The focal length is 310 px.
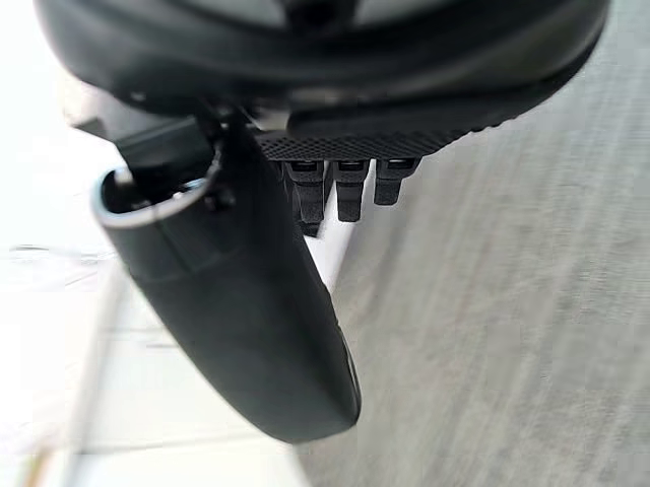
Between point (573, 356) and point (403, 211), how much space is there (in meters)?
0.582

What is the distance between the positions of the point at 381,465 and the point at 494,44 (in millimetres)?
1053

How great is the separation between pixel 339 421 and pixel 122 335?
1040 millimetres

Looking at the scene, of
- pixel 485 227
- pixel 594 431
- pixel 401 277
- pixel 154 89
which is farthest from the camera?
pixel 401 277

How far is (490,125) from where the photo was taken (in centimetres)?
5.9

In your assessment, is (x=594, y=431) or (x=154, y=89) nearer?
(x=154, y=89)

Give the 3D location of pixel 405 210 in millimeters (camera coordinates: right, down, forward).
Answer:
(250, -120, 993)

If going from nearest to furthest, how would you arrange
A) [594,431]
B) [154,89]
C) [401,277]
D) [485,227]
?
1. [154,89]
2. [594,431]
3. [485,227]
4. [401,277]

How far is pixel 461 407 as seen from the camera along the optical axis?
71.6 cm

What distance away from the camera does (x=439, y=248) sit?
0.857 m

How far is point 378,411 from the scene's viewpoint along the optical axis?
912mm

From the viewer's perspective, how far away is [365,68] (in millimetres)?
43

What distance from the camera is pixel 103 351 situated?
87.2 cm

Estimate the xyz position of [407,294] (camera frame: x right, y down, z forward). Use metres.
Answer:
(0.237, 0.142, 0.915)

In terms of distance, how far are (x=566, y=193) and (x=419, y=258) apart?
383 mm

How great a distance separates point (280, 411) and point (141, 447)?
1.234m

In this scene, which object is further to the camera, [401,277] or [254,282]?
[401,277]

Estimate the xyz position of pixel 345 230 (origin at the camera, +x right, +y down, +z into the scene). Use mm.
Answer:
(68, -67, 1225)

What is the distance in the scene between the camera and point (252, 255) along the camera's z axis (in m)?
0.049

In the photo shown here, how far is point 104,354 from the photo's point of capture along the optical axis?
0.875 m

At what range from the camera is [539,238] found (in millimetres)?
653

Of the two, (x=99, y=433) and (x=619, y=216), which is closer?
(x=619, y=216)

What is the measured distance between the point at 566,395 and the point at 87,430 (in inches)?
47.68
